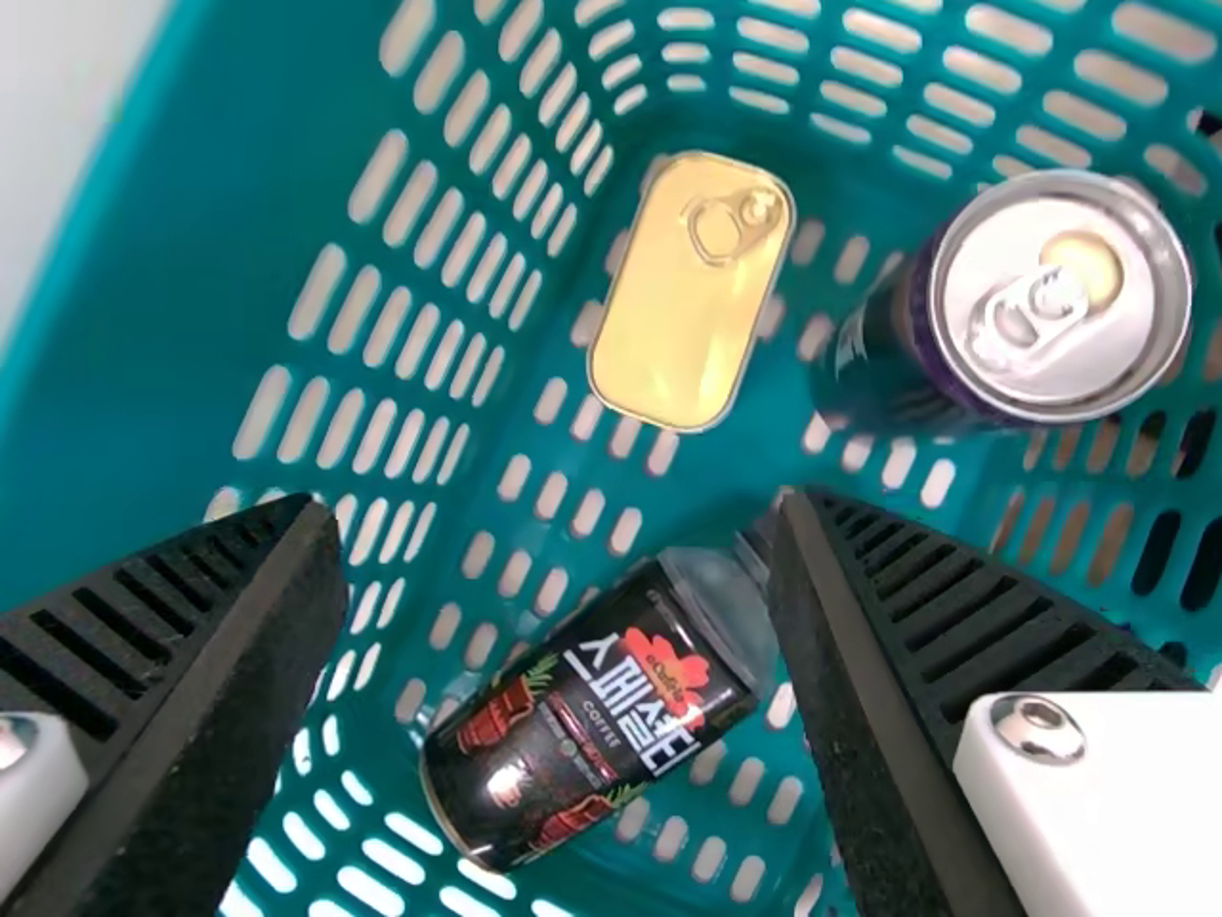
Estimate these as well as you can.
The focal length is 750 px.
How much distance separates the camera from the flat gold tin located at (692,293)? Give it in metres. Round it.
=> 0.27 metres.
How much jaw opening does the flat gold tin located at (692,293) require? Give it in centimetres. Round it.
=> 5 centimetres.
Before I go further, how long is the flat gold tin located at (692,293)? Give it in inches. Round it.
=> 4 inches.
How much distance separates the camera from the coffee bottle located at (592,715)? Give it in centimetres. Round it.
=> 25 centimetres.
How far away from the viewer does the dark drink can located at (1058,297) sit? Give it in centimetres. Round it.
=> 16 centimetres.
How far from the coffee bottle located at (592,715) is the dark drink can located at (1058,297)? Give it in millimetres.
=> 185 millimetres.
